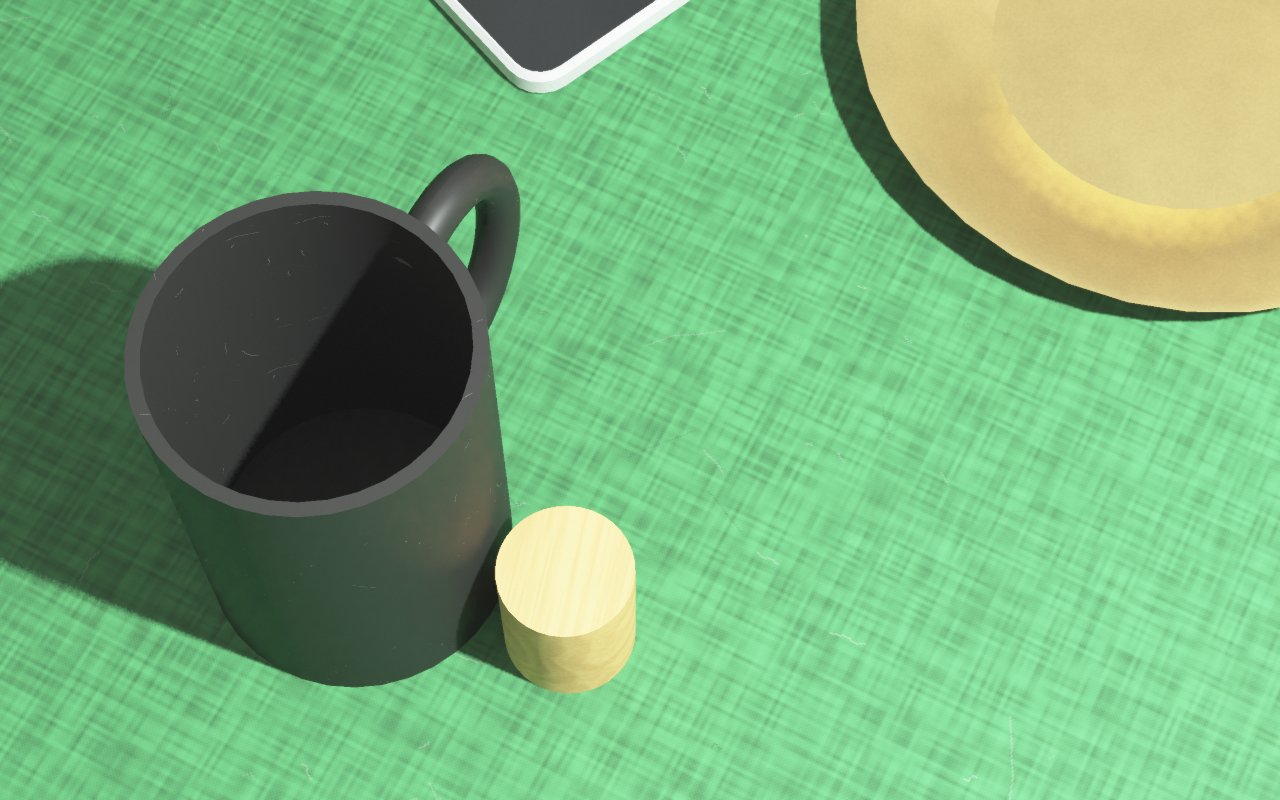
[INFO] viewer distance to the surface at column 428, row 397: 54.4 cm
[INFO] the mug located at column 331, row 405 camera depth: 55.6 cm
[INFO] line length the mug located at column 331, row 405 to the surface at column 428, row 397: 2.6 cm
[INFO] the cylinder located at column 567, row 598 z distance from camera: 50.4 cm
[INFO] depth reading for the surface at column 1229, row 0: 60.9 cm
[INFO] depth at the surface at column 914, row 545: 54.9 cm
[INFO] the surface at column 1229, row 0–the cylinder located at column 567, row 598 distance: 24.3 cm
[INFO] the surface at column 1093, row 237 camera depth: 56.9 cm
